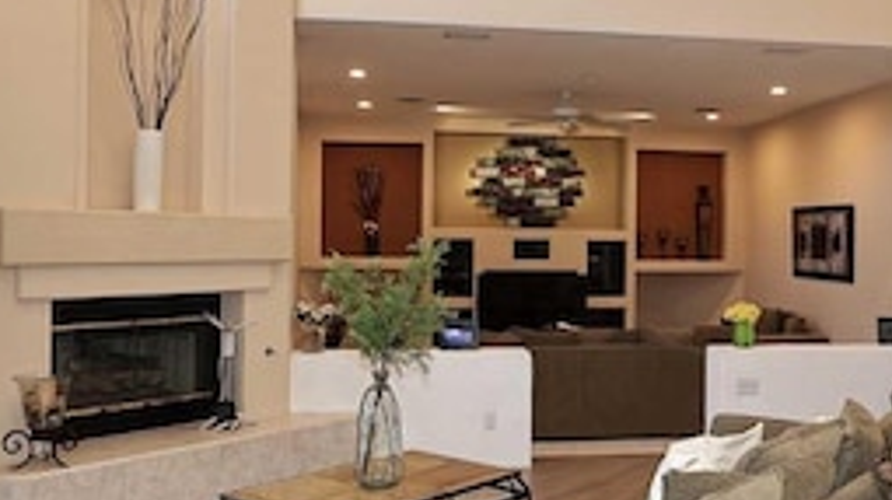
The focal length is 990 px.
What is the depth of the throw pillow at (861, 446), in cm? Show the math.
Opposite edges: (849, 398), (849, 481)
True size ≈ 26.9 cm
Size in pixels = 481 - 398 = 83 px
Depth = focal length * true size / size in pixels = 990 * 26.9 / 83 = 320.9 cm
